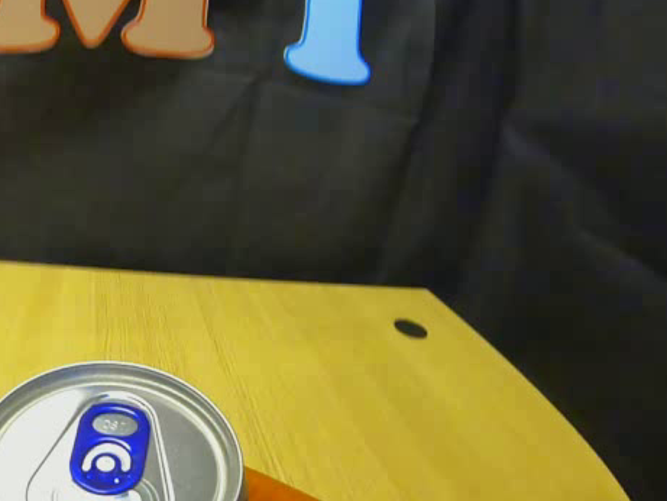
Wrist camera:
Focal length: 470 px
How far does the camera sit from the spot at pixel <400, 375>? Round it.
55 cm from the camera.
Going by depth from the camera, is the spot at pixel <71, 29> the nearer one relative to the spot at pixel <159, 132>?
Yep
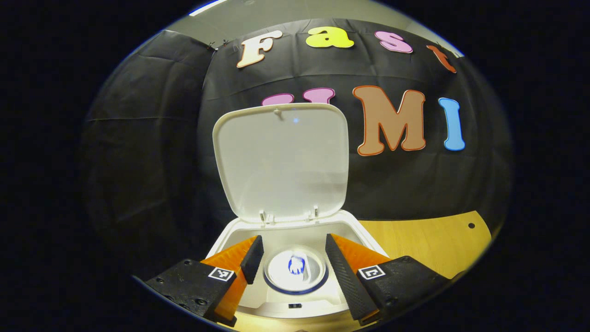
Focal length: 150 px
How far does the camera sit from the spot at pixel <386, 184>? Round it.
53 cm from the camera.
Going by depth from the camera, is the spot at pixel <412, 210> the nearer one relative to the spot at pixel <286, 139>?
Nope
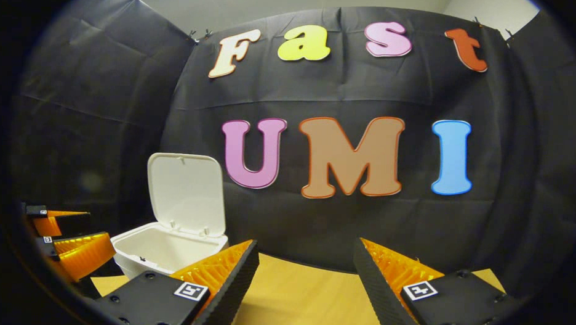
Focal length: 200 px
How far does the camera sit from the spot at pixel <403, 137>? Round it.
58 cm from the camera.
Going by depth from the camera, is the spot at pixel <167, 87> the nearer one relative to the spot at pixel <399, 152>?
Nope
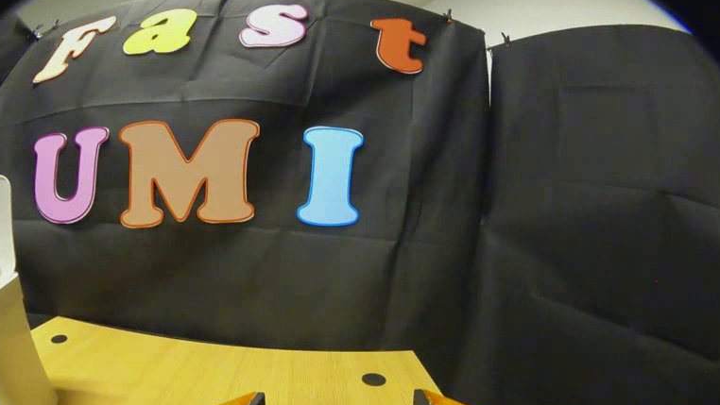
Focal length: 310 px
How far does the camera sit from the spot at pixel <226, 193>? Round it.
71 cm from the camera.
